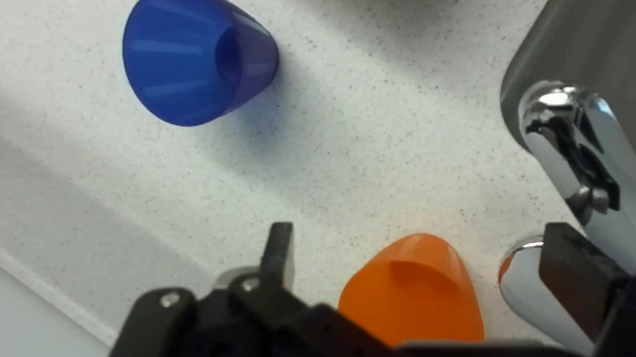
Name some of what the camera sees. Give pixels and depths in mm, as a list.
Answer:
- faucet spout (617, 203): 147 mm

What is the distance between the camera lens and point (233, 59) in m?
0.334

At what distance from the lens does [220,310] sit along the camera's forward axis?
113mm

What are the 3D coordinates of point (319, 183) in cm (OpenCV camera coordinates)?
(0.1, 0.3, 33.3)

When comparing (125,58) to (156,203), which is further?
(156,203)

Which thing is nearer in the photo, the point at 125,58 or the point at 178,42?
the point at 125,58

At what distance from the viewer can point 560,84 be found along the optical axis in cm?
14.5

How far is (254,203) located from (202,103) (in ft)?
0.301

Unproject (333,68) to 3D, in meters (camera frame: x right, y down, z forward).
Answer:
(0.011, -0.074, 0.311)

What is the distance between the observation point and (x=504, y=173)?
0.289 metres

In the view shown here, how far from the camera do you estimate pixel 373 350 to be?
3.36 inches

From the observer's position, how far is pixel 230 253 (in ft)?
1.222

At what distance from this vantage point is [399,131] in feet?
1.001

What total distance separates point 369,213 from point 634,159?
0.194 meters

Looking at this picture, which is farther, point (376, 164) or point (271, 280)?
point (376, 164)

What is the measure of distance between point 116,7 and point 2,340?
245mm

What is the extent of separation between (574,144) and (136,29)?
23.4cm

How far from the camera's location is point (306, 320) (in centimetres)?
9.4
